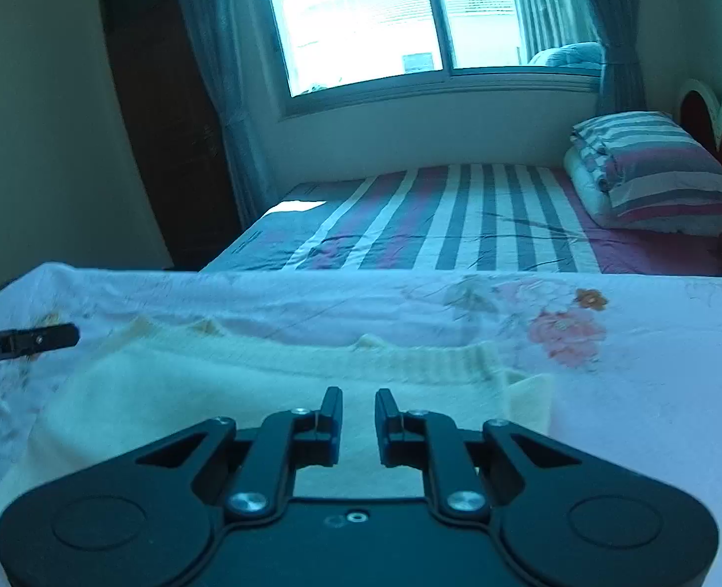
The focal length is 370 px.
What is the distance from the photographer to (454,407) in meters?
0.197

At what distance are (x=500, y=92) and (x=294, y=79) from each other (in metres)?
1.039

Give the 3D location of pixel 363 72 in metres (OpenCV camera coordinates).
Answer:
(0.012, -1.123, 1.645)

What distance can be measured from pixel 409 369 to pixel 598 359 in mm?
129

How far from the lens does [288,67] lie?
1.656 m

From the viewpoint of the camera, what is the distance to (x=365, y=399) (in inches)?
8.55

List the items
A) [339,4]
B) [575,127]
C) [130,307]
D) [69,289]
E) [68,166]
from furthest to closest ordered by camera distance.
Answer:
[68,166]
[339,4]
[575,127]
[69,289]
[130,307]

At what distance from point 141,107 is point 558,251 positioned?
2.486 metres

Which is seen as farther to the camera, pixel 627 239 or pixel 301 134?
pixel 301 134

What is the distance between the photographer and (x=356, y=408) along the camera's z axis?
0.694ft

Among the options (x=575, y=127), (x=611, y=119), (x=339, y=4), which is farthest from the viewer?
(x=339, y=4)

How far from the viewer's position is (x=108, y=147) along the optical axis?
77.90 inches

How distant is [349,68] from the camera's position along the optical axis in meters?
1.646

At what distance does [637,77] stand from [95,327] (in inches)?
76.64

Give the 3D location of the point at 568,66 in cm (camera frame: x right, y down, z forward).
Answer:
(98.5, -110.1, 131.9)

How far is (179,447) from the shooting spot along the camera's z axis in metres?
0.074

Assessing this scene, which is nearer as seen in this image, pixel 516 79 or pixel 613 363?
pixel 613 363

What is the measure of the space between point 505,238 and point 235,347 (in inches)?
33.56

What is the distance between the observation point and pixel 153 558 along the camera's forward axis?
0.123 feet

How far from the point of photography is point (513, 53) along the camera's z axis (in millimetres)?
2243

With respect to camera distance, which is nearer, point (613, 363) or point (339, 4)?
point (613, 363)

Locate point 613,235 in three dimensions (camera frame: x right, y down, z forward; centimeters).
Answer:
(72.1, -17.4, 87.6)

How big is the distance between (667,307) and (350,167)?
1739 mm
